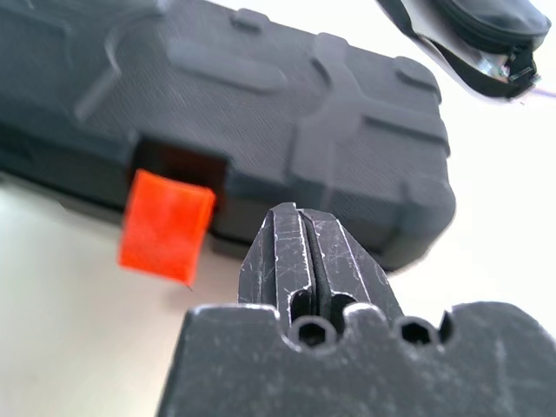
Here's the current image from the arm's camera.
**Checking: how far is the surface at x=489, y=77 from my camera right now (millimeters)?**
310 millimeters

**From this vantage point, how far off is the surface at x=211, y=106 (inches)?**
5.8 inches

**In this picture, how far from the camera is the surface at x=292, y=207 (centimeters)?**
8.9 centimeters

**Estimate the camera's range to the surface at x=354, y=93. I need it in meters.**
0.174 meters

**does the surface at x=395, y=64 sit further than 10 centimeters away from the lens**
Yes

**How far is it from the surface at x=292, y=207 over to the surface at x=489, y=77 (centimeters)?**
31.3 centimeters

